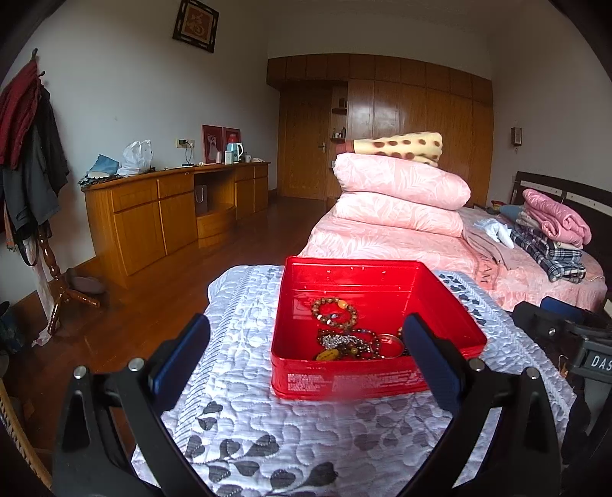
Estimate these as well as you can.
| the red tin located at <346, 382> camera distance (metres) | 0.20 |
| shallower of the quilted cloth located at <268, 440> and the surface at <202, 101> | quilted cloth located at <268, 440> |
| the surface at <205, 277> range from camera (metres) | 1.45 |
